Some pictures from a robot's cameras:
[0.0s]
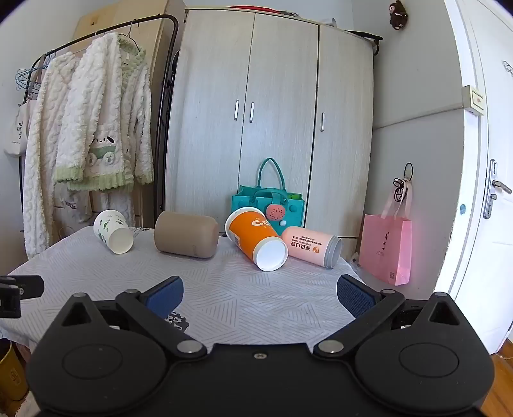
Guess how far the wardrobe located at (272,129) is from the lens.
Roughly 107.8 cm.

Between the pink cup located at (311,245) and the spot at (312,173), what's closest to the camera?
Going with the pink cup located at (311,245).

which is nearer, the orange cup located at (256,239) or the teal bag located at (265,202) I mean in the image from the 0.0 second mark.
Looks like the orange cup.

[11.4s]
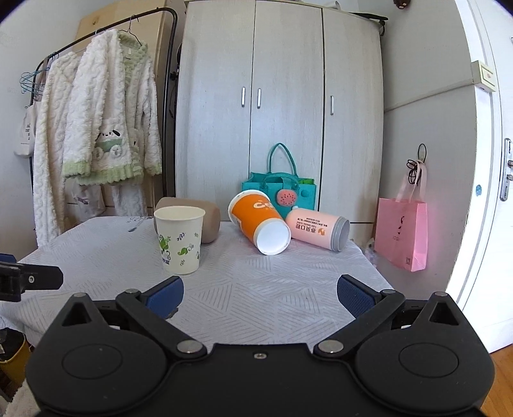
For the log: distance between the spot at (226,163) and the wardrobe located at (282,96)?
My estimate is 41.8 cm.

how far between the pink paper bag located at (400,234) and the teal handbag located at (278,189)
roughly 53.8 cm

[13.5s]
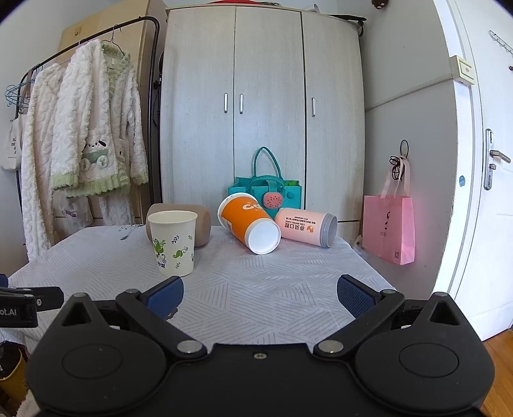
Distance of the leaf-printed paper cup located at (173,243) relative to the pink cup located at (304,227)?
roughly 23.1 cm

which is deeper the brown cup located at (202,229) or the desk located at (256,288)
Looks like the brown cup.

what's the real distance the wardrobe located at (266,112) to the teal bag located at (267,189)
About 40.9 cm.

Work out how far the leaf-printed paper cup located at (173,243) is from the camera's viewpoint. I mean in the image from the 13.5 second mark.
About 29.0 cm from the camera.

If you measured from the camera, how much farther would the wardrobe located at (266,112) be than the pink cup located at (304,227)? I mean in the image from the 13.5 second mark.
About 63.3 cm further away.

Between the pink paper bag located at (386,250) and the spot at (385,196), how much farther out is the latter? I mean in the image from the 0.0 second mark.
Roughly 16.6 cm.

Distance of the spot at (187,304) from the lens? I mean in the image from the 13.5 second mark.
25.1 cm, roughly.

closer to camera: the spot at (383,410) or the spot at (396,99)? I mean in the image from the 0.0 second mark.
Should be the spot at (383,410).

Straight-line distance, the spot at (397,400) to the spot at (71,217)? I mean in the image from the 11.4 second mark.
Looks like 169.6 cm.

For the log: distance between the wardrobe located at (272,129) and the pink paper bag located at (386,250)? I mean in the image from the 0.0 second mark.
Straight line: 75.9 cm.

